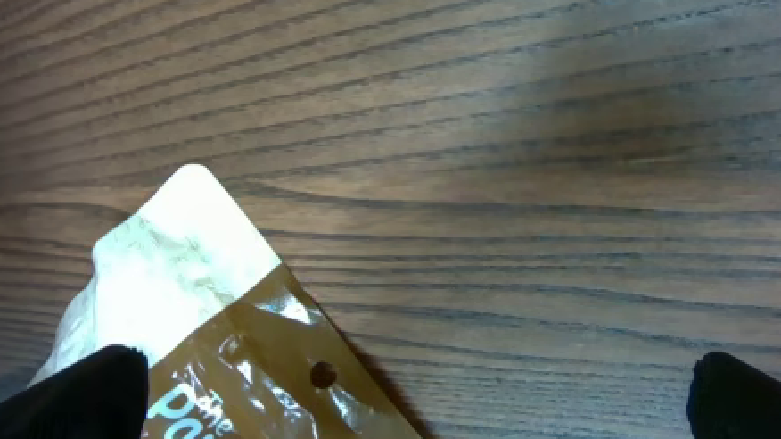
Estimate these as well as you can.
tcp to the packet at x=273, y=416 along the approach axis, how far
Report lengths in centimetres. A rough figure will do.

In the pointing direction, the distance still to close between the jaws and the packet at x=273, y=416 is 5 cm.

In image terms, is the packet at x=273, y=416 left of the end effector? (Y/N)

Y

